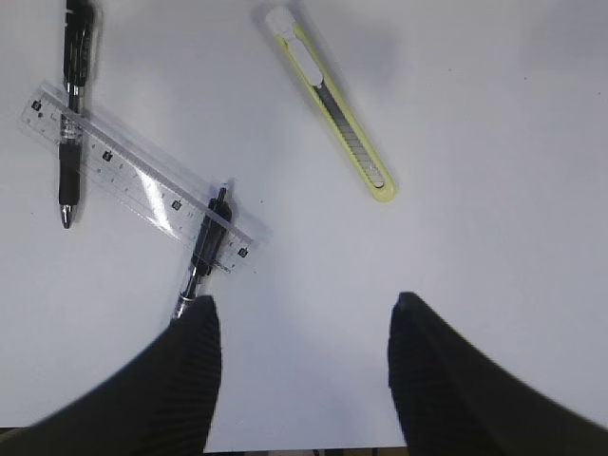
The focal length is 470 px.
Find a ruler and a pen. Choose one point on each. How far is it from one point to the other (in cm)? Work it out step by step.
Ruler: at (115, 163), depth ≈ 28.3 cm
Pen: at (83, 23), depth ≈ 26.9 cm
Offset across the image ≈ 8.0 cm
Depth offset = 28.3 − 26.9 = 1.4 cm
Straight-line distance = √(offset across the image² + depth offset²) = √(8.0² + 1.4²) = 8.1 cm
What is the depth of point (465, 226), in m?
0.29
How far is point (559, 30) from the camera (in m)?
0.26
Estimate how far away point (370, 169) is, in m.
0.28
